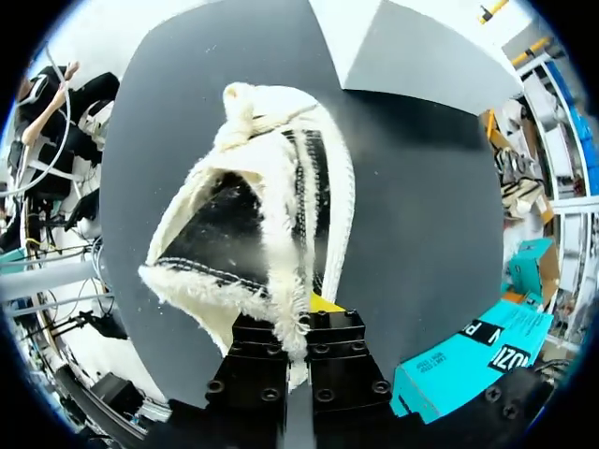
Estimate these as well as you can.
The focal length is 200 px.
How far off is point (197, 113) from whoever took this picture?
about 194 mm
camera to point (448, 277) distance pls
about 211 mm
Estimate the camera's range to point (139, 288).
about 188 mm
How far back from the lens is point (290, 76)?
about 200 mm
